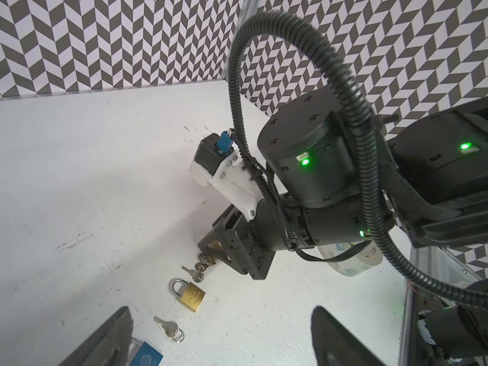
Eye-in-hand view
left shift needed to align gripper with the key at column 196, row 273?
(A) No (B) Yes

(B)

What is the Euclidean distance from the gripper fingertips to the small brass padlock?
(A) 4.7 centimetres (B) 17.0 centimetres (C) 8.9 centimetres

(B)

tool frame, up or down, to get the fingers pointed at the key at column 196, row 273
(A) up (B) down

(B)

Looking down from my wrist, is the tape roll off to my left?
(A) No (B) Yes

(A)

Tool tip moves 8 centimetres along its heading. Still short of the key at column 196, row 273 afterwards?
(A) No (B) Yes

(B)

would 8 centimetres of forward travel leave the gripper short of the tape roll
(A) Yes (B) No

(A)

